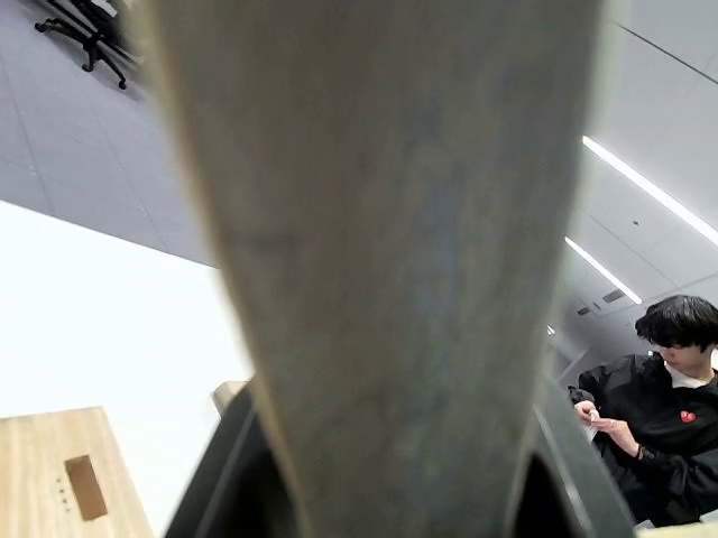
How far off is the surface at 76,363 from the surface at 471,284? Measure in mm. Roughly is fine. 371
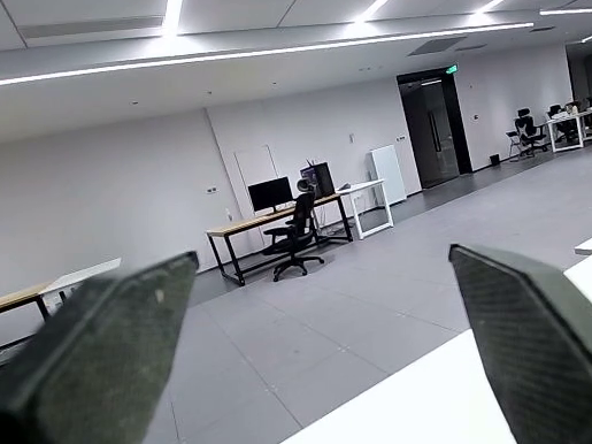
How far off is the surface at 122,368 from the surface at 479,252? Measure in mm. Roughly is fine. 81
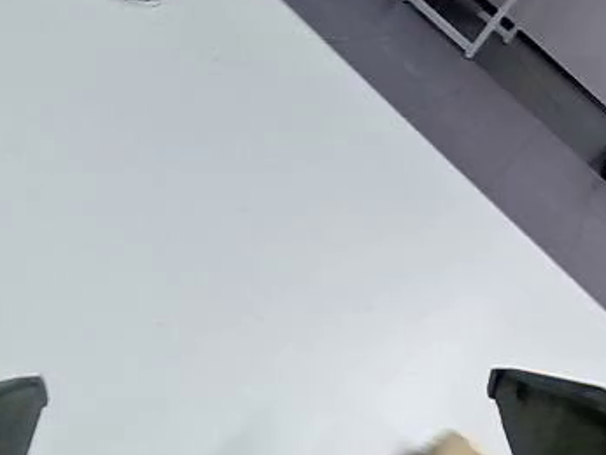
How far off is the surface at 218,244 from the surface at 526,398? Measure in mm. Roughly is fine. 143
